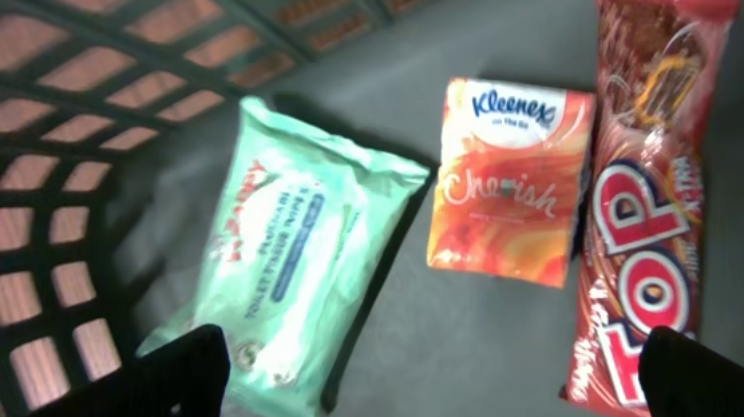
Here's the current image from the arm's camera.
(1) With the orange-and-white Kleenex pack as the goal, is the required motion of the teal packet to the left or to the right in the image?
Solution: right
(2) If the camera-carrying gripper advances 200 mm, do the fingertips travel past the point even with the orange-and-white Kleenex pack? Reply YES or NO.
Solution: YES.
